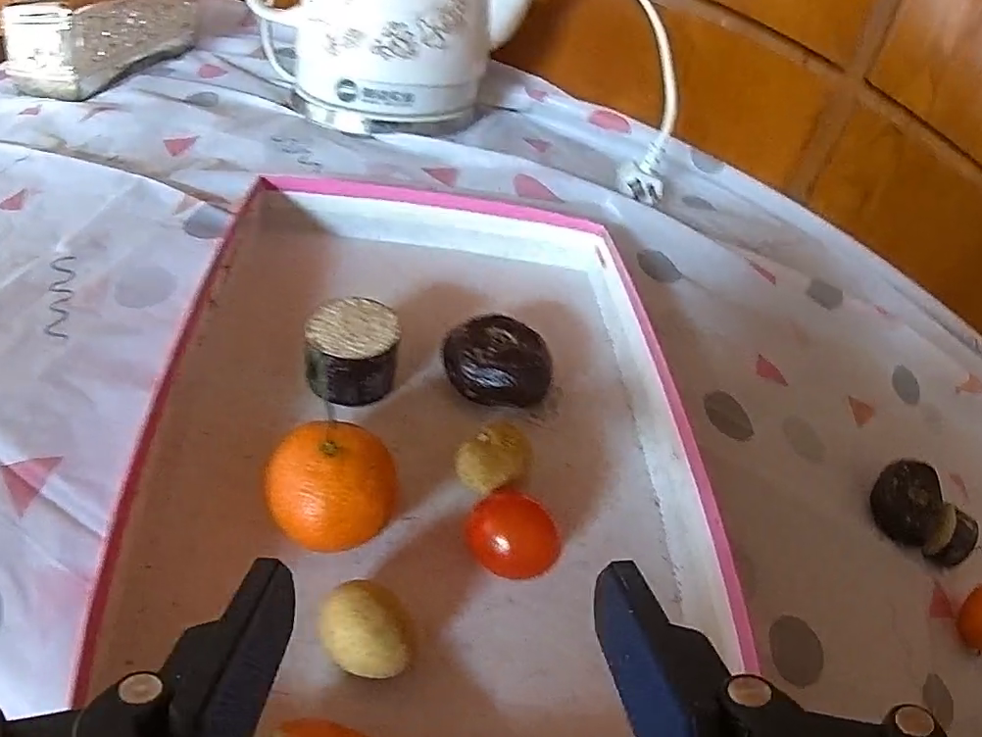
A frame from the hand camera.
1. Pushing the small yellow fruit @ [362, 623] over toward the tomato @ [515, 539]: right or left, camera view?
A) right B) left
A)
2. Moving a pointer leftward across the image, is the tomato @ [515, 539] reached after the small yellow fruit @ [362, 623]?
A) yes B) no
B)
3. Which of the small yellow fruit @ [362, 623] or the white electric kettle would a ball rolled straight from the camera at constant speed take longer to hit, if aimed at each in turn?
A) the small yellow fruit B) the white electric kettle
B)
4. If a depth map placed the dark fruit @ [493, 358] at the distance where the small yellow fruit @ [362, 623] really is, would the mapped distance for the dark fruit @ [493, 358] be too low or too high?
A) too low B) too high
A)
